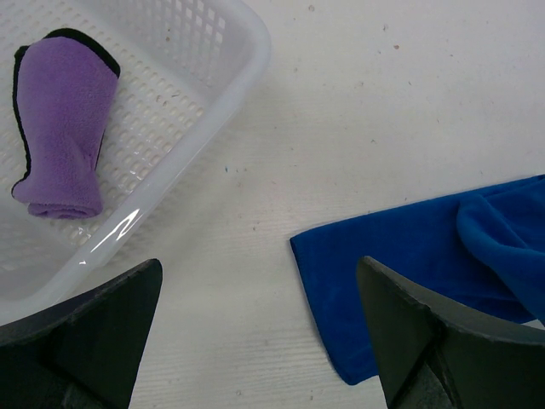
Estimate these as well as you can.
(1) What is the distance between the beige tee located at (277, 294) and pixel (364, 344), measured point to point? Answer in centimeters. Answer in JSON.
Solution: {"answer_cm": null}
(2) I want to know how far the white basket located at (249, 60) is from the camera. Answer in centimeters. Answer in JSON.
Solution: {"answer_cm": 23.7}
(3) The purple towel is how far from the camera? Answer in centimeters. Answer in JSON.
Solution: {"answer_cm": 24.4}
